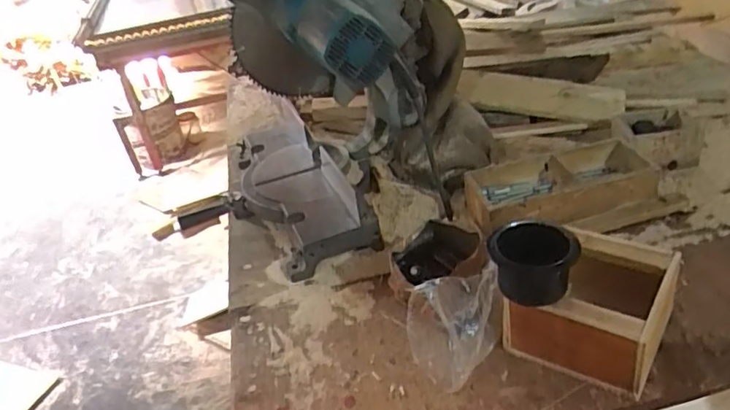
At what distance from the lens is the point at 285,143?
1142mm

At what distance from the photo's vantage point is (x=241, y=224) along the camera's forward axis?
1.043 meters

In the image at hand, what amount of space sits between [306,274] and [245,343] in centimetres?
14.0

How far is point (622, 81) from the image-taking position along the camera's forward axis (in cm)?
117.1

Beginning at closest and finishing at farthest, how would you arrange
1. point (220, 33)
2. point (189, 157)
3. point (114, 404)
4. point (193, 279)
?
point (114, 404), point (193, 279), point (220, 33), point (189, 157)

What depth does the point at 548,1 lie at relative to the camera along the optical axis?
1.799 m

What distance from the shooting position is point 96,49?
224.2 cm

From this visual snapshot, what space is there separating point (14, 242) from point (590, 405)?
2275 millimetres

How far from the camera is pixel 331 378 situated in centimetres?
74.4

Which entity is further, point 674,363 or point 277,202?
point 277,202

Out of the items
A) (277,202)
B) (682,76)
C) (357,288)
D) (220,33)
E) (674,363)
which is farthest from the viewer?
(220,33)

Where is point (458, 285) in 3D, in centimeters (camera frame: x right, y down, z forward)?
(11.8, 10.1, 73.0)

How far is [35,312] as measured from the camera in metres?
2.017

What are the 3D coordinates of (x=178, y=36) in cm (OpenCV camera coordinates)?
(-72.3, -65.2, 225.6)

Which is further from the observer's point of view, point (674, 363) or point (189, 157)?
point (189, 157)

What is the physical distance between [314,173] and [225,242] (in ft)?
3.581

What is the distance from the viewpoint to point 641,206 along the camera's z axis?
2.854ft

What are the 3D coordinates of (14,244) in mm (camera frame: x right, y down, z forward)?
(-1349, 153, 2237)

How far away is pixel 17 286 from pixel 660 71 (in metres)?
2.163

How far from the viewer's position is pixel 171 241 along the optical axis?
2.168m

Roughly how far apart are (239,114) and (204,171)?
1052 mm

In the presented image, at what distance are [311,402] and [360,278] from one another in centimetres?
22.0

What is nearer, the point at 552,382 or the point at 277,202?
the point at 552,382
